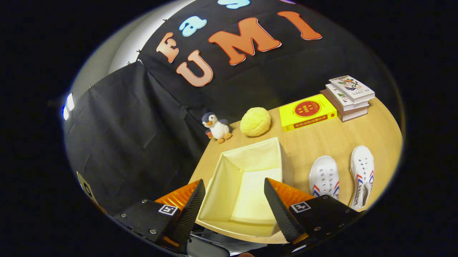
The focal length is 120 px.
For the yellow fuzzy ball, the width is 14 cm.
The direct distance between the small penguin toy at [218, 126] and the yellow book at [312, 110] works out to 51 cm.
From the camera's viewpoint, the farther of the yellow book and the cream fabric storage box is the yellow book.
